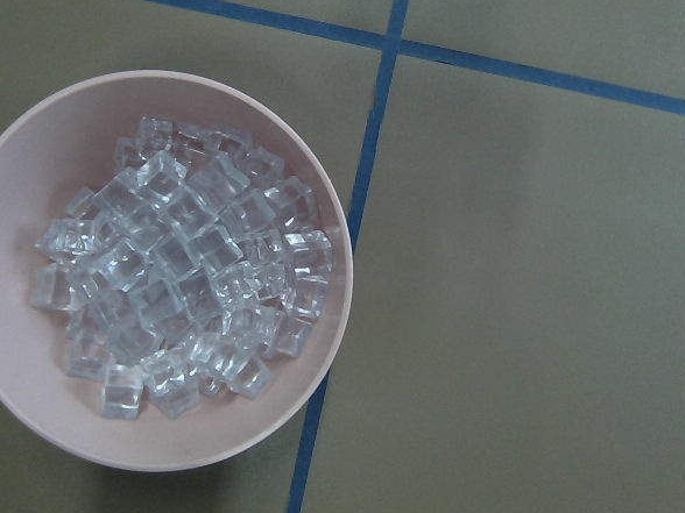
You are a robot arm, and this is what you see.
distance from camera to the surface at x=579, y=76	0.36 m.
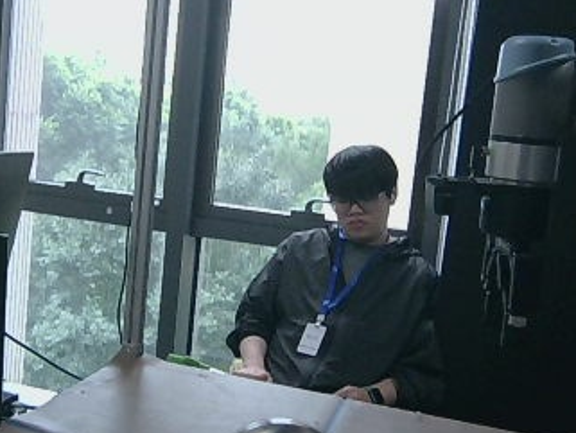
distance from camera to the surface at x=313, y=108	2.77 m.
